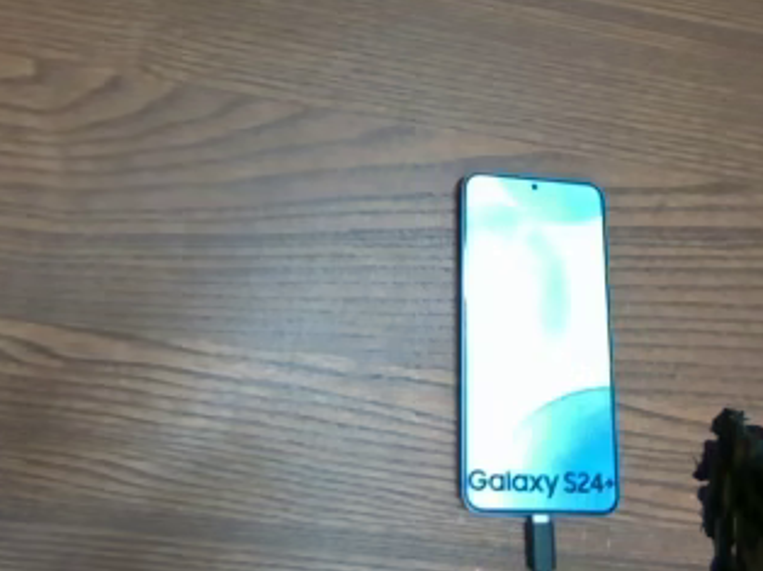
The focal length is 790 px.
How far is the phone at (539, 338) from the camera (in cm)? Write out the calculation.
Actual size ≈ 15.5 cm
Opposite edges: (539, 178), (539, 511)
Size in the image = 511 − 178 = 333 px
Depth = focal length × actual size / size in the image = 790 × 15.5 / 333 = 36.8 cm
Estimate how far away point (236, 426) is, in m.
0.35
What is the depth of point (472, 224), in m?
0.38
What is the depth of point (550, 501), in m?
0.35
